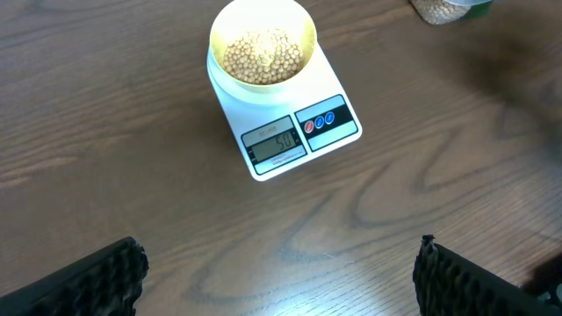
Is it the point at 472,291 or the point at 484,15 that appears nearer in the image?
the point at 472,291

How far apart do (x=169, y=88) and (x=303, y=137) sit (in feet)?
0.644

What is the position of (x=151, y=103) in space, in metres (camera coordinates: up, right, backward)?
(0.074, -0.177, -0.382)

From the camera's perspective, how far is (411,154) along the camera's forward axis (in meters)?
0.372

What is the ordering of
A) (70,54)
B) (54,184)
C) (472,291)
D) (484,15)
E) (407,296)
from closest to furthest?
(472,291), (407,296), (54,184), (70,54), (484,15)

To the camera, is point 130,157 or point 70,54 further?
point 70,54

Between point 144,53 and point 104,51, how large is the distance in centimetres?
5.8

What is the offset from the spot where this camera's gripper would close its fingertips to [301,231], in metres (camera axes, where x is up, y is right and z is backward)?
(-0.054, 0.023, -0.250)

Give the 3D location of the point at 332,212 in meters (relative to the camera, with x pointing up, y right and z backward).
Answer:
(-0.067, 0.060, -0.351)

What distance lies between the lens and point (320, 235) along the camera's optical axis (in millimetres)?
345

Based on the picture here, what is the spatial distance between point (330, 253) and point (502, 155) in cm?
26.3

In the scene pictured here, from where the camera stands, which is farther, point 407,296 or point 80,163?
point 80,163

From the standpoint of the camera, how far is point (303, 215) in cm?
35.0

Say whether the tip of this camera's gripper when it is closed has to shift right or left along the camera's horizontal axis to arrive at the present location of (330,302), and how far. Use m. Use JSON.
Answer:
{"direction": "right", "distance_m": 0.055}

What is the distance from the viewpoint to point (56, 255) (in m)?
0.333

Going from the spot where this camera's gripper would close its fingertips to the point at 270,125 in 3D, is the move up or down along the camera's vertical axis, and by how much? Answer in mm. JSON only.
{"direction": "up", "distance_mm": 74}

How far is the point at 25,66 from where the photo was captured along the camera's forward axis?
392mm

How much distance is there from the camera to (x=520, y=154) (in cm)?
37.5

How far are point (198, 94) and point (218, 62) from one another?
0.246ft

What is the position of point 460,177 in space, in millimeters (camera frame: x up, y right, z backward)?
(-25, 228, -365)

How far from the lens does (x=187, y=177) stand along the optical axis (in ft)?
1.175

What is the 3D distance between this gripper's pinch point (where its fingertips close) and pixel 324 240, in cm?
26.1

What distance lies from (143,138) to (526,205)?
498 mm

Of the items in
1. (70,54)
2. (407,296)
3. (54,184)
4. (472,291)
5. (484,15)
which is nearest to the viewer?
(472,291)

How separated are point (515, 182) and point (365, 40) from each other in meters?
0.274

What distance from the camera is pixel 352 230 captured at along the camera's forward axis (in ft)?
1.138

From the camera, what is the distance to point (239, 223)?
0.346m
